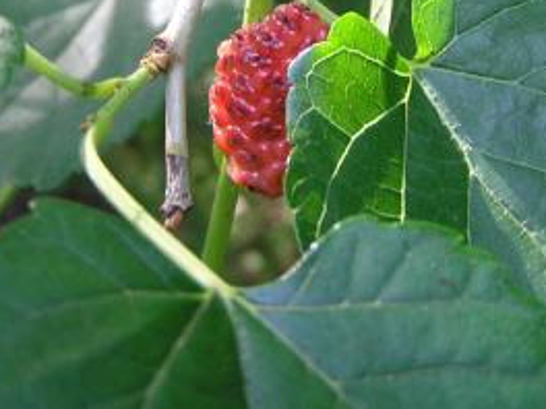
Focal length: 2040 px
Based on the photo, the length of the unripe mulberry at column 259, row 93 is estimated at 2 cm.
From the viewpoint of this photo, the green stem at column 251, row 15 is 25 cm away.
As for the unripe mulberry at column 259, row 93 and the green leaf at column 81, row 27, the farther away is the green leaf.
